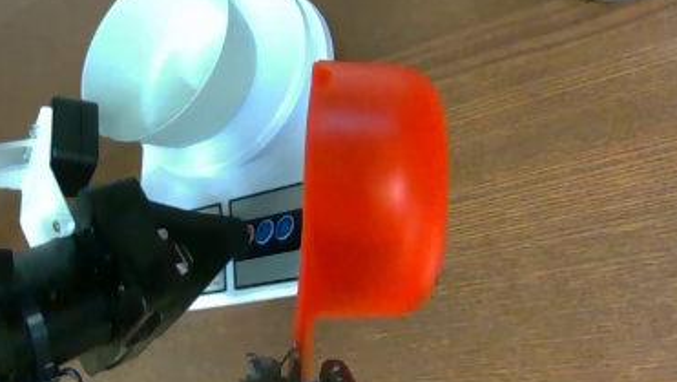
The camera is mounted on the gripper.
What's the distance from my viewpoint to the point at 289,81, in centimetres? 35.5 centimetres.
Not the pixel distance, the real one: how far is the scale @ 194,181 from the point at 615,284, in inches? 9.9 inches.
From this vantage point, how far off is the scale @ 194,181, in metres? 0.387 metres.
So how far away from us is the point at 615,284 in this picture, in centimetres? 27.7 centimetres.
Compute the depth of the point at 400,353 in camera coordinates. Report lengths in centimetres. 31.5 centimetres.
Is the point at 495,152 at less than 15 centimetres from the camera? No.
